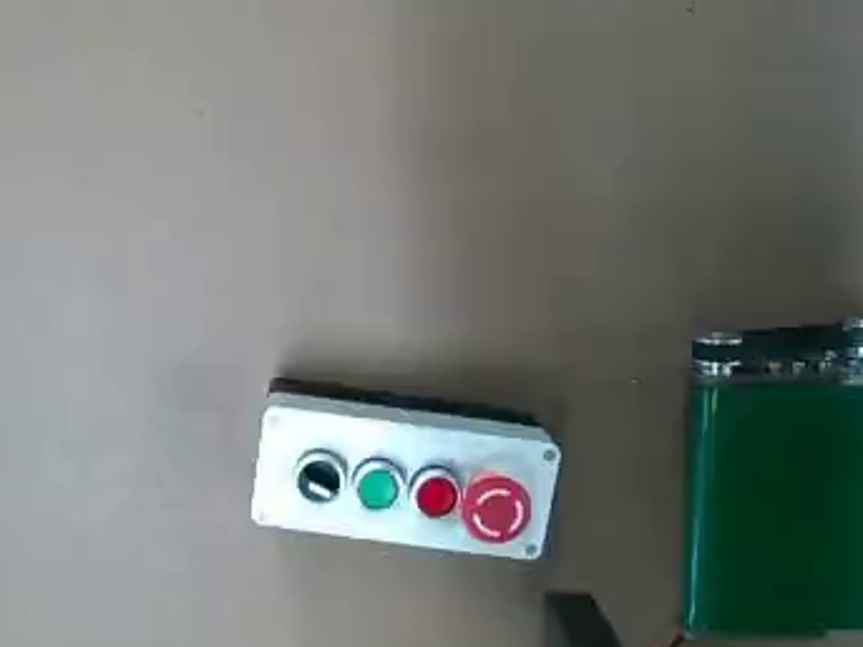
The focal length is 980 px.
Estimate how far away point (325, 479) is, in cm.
54.5
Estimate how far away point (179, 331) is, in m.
0.610
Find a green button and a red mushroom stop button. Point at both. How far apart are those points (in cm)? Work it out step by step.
Green button: pixel (378, 484), depth: about 54.7 cm
Red mushroom stop button: pixel (496, 509), depth: about 54.0 cm
Difference in the image plane: about 6.6 cm
Depth difference = 54.7 - 54.0 = 0.7 cm
Total distance = sqrt(difference in the image plane^2 + depth difference^2) = sqrt(6.6^2 + 0.7^2) = 6.6 cm
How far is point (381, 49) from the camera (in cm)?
58.5
